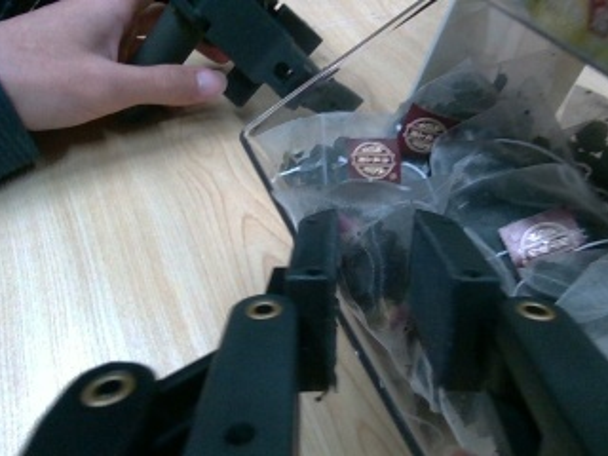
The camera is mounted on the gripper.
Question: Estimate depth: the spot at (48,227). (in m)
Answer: 0.217 m

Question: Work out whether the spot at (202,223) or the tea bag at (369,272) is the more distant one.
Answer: The spot at (202,223)

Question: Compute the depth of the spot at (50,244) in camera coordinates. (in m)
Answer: 0.211 m

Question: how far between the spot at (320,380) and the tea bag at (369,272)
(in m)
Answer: 0.041 m

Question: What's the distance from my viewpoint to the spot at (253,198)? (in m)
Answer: 0.234 m

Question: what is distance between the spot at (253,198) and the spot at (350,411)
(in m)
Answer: 0.123 m

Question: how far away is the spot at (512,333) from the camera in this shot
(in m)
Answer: 0.064 m

